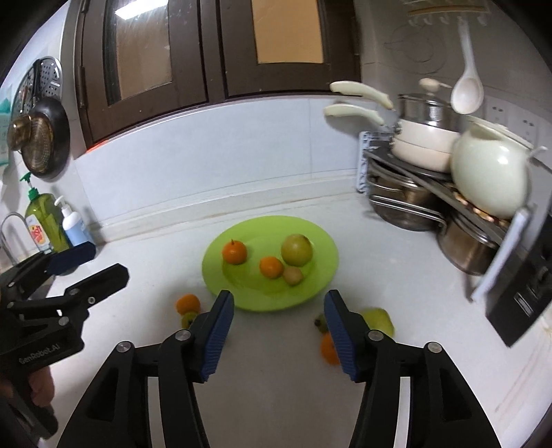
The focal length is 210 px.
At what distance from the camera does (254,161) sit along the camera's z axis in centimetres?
44.9

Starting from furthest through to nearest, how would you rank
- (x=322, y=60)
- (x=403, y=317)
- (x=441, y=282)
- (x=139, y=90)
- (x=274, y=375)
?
(x=322, y=60) > (x=139, y=90) > (x=441, y=282) > (x=403, y=317) > (x=274, y=375)

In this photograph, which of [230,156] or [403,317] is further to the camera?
[230,156]

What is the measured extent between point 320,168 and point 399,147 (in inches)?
7.99

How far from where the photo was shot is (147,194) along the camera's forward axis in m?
0.426

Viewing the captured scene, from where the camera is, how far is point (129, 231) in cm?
44.7

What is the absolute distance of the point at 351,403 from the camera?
0.165 meters

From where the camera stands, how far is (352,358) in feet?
0.222

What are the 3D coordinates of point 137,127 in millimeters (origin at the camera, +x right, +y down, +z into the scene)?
(-312, -241, 346)

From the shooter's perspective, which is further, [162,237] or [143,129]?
[162,237]

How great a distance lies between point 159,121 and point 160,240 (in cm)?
26.5

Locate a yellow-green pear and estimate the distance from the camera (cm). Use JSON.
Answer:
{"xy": [378, 321], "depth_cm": 19.8}

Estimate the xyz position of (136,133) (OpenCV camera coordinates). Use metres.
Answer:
(-0.305, -0.221, 0.340)

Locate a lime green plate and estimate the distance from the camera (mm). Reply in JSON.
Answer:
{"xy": [311, 293], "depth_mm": 272}

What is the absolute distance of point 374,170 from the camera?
0.388 m

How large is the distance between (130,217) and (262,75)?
18.44 inches

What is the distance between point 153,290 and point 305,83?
1.810 feet

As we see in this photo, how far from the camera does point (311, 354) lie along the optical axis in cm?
22.0

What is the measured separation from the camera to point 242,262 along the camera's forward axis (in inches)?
13.64
